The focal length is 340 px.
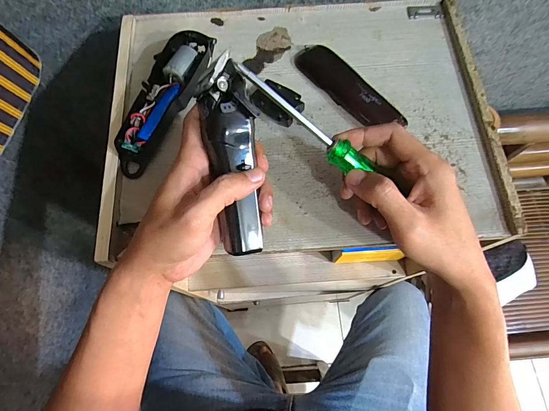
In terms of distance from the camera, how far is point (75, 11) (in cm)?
43.9

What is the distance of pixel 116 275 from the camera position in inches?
10.82

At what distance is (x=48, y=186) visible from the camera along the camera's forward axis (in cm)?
61.8

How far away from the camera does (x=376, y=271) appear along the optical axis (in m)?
0.58

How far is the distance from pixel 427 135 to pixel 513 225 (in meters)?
0.12

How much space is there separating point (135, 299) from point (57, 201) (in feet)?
1.55

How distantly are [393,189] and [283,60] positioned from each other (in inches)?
8.87

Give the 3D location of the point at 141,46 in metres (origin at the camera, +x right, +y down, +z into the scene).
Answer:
(-0.157, -0.188, 0.402)

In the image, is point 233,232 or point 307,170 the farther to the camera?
point 307,170

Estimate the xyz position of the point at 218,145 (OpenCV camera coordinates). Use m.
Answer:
(-0.046, -0.049, 0.280)

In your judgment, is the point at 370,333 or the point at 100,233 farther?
the point at 370,333

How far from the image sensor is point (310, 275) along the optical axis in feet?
1.89

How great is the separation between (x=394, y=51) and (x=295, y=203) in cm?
22.1

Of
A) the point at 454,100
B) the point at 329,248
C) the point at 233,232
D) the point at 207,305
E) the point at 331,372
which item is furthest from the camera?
the point at 207,305

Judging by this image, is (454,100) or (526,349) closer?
(454,100)

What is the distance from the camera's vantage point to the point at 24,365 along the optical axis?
1.724 feet

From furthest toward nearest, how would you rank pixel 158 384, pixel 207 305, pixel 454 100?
pixel 207 305 > pixel 158 384 > pixel 454 100

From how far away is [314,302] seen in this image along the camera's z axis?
46.60 inches

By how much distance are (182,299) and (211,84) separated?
495 millimetres

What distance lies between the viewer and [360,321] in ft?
2.30

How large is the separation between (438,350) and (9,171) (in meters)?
0.64

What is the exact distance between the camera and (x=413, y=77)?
0.38m

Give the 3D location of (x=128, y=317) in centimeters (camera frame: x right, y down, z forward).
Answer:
(-12.3, 9.4, 28.7)
